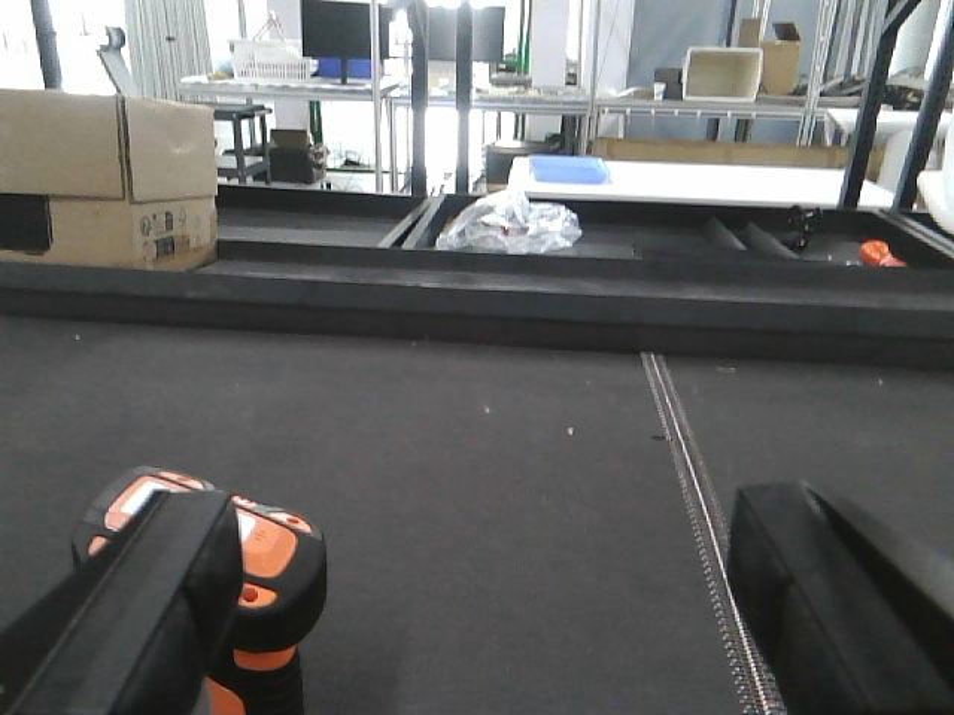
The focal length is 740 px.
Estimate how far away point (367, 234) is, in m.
1.687
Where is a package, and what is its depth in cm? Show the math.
Location: (501, 222)
Edges: (456, 218), (577, 226)
Size in the image = √((577 − 456)² + (226 − 218)²) = 121 px
True size ≈ 27.0 cm
Distance = focal length × true size ÷ size in the image = 740 × 27.0 ÷ 121 = 165.1 cm
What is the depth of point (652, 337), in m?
0.932
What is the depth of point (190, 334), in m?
0.963
